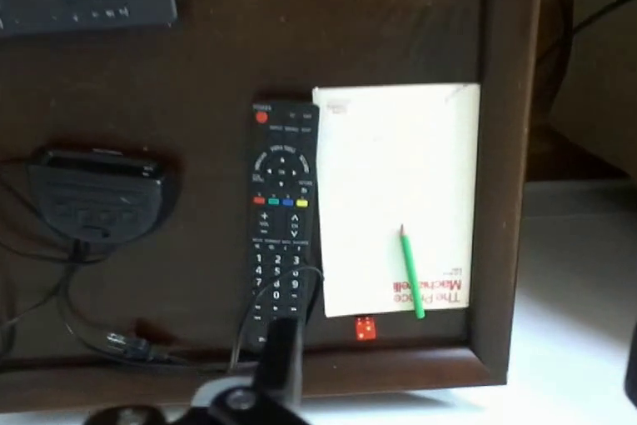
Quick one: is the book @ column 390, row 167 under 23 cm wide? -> yes
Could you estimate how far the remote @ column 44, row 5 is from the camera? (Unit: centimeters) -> 40.7 cm
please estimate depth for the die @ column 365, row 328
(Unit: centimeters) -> 53.1 cm
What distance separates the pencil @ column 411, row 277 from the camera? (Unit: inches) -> 20.0 in
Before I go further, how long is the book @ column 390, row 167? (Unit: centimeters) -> 18.7 cm
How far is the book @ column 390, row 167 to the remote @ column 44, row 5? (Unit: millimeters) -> 264 mm
